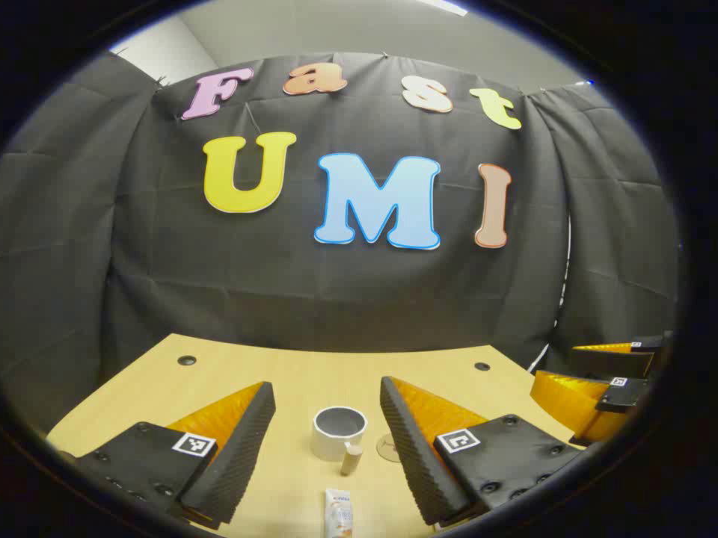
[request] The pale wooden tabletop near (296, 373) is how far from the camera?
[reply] ~532 mm
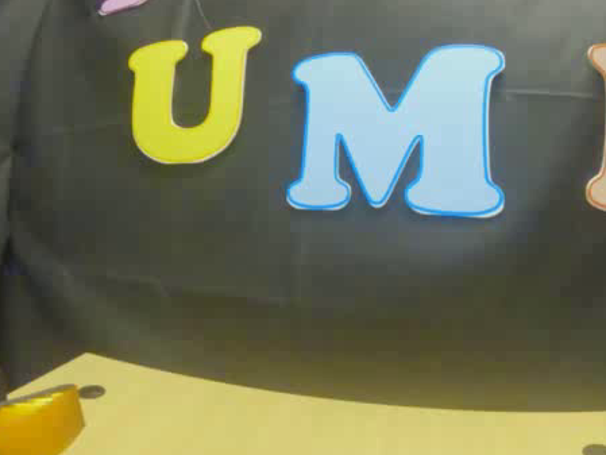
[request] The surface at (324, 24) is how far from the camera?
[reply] ~716 mm
